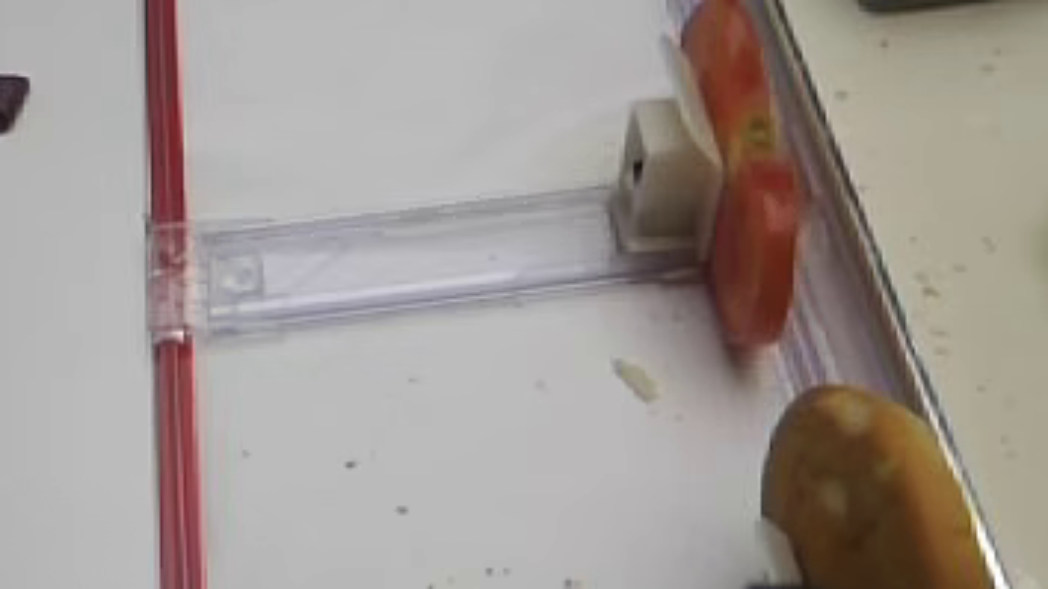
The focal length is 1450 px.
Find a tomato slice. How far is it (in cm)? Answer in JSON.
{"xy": [756, 232], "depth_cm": 34.5}
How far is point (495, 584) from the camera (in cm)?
35.3
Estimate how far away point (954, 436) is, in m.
0.365
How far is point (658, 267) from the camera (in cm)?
40.1
